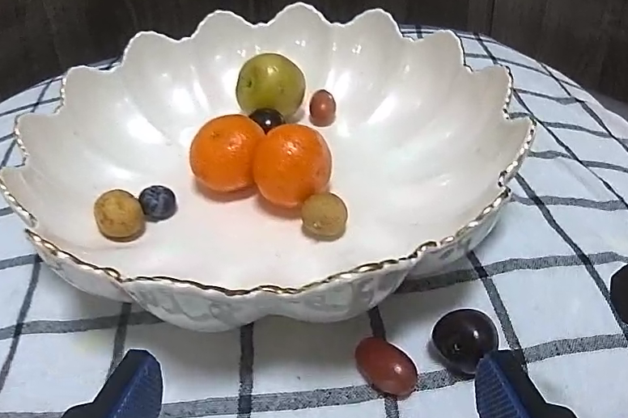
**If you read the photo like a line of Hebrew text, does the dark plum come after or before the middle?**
before

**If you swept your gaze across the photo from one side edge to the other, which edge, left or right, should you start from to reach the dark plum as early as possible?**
right

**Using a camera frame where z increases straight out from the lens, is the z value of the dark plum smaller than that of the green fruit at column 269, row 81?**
yes

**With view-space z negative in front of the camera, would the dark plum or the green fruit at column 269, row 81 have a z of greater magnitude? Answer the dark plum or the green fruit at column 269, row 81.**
the green fruit

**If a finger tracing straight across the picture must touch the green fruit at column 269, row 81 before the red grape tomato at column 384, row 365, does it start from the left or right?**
left

